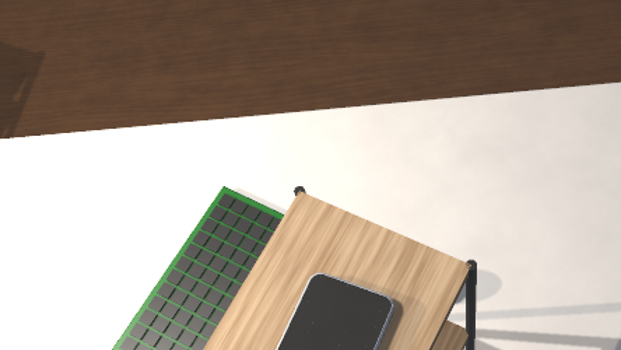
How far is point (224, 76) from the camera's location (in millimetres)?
2364

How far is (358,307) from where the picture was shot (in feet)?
2.09

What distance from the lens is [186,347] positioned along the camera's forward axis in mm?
1003

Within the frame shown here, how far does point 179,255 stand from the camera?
1.06 meters

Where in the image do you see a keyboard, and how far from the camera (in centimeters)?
(165, 340), 100.8 centimeters

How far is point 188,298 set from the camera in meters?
1.03

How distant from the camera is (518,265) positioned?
0.99m
